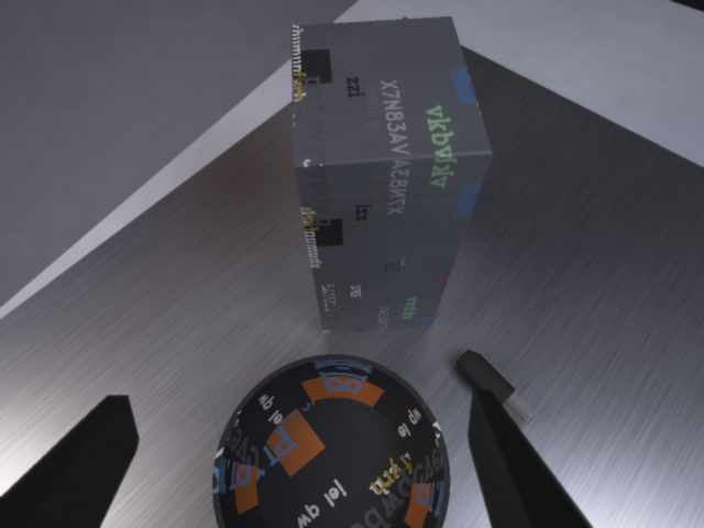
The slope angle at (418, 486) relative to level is 61°.
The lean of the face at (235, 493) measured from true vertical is 19°.
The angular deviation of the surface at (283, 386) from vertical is 14°.
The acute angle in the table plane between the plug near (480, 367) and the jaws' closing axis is 51°.
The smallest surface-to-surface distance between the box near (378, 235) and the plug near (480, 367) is 2.4 centimeters.
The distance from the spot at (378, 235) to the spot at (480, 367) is 10.7 centimeters.
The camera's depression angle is 60°.
